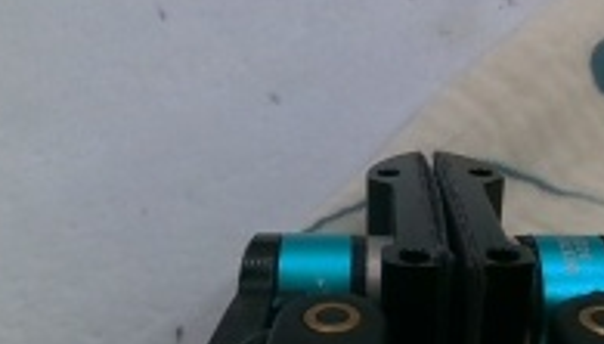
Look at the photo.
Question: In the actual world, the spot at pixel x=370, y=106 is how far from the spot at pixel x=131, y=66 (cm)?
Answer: 4.8 cm

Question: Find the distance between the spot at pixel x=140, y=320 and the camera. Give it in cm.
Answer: 11.3 cm

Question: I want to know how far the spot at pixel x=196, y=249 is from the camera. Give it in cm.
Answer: 11.8 cm

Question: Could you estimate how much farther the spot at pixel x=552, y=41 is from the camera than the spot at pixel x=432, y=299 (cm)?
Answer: 5.6 cm

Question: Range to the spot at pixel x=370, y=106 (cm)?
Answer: 13.0 cm

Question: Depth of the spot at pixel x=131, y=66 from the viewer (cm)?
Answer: 13.7 cm

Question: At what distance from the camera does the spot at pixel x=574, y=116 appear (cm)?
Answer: 11.2 cm

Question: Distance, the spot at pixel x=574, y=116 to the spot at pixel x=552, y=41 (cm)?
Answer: 2.5 cm

